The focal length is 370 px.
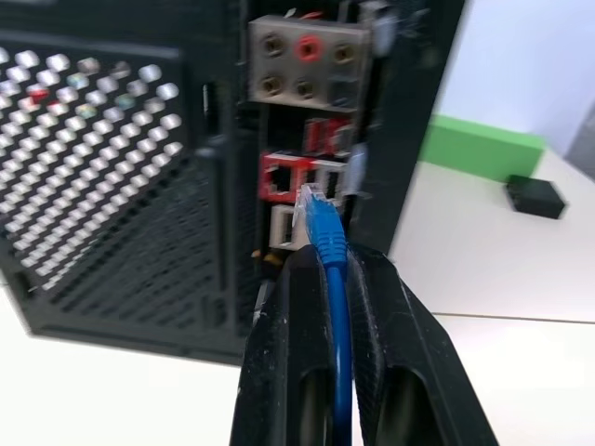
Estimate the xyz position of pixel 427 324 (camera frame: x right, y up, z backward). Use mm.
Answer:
(24, -18, -65)

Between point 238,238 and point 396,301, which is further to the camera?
point 238,238

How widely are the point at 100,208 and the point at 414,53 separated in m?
0.14

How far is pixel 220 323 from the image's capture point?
195mm

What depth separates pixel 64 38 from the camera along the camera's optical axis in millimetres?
123

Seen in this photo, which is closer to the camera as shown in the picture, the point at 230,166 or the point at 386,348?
the point at 386,348

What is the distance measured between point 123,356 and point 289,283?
17.6 centimetres

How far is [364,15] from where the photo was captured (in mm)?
114

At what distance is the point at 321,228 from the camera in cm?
10.8

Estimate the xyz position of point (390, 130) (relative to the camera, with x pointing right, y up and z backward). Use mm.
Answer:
(36, 34, -134)

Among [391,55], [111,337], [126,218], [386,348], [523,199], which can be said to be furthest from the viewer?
[523,199]

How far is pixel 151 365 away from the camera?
0.21 metres

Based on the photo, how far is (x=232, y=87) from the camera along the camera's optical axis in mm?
129

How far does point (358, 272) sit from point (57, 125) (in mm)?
132

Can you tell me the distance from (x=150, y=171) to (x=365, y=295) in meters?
0.11

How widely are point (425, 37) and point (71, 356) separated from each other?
0.764 ft

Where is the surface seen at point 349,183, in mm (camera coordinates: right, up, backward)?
(22, 16, -146)

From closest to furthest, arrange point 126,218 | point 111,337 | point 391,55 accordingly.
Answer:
point 391,55
point 126,218
point 111,337

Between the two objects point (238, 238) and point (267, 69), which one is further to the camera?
point (238, 238)

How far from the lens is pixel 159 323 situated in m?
0.20

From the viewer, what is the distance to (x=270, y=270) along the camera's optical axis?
0.17 metres

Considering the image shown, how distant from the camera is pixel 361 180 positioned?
0.14 metres

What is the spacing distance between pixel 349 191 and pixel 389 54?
0.05m
